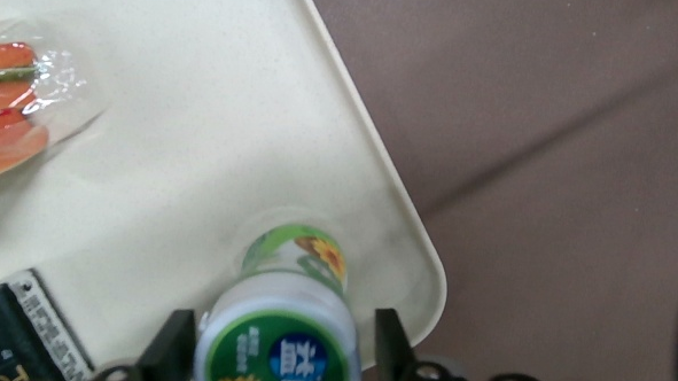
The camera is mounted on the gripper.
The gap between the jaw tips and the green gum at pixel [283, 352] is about 2.1 centimeters.
